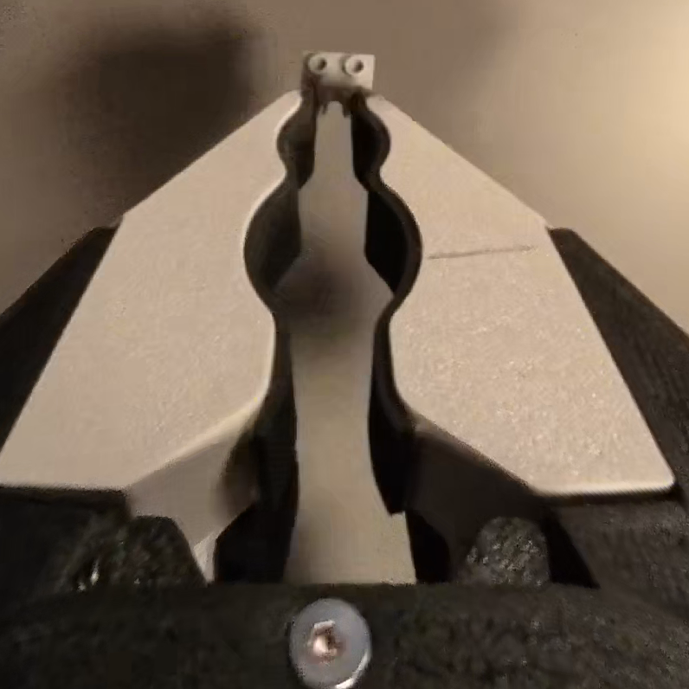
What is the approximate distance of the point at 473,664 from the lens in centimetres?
5.7

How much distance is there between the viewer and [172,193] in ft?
0.330

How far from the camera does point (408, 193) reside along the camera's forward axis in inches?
3.97

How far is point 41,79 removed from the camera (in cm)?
19.6

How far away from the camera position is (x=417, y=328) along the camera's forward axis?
0.083m

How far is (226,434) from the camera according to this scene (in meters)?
0.074

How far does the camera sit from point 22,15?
20.1cm
